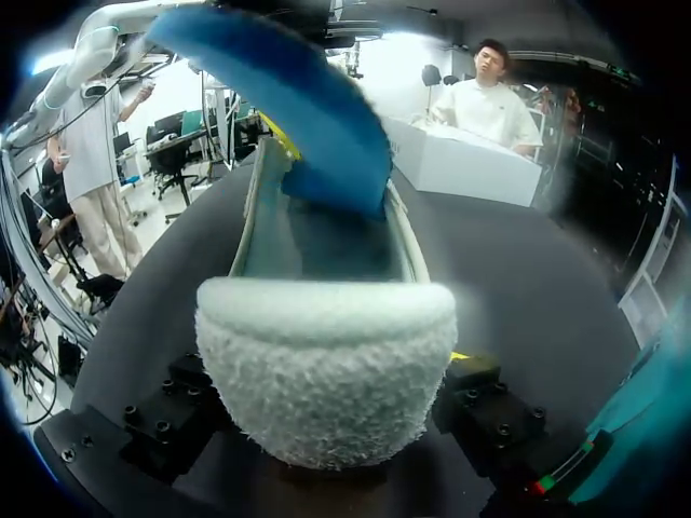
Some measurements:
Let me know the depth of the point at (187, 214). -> That's 30.3 cm.
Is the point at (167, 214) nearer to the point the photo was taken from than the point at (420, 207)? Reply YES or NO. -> NO
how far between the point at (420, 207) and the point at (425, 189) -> Close to 7.2 cm.
